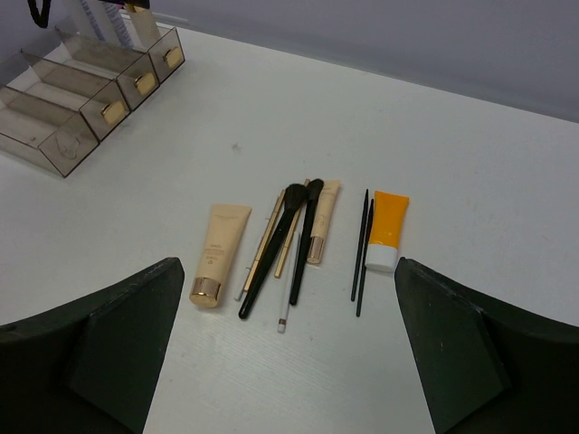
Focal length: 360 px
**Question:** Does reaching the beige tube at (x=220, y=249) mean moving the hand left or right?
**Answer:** Left.

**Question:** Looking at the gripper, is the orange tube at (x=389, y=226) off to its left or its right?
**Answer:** Right.

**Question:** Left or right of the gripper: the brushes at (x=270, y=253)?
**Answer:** Left.

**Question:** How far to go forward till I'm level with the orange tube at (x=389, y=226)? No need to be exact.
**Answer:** 20 cm.

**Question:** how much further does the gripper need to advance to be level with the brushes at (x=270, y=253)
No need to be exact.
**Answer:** 17 cm.

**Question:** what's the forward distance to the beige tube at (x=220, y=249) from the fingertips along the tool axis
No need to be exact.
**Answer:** 16 cm.

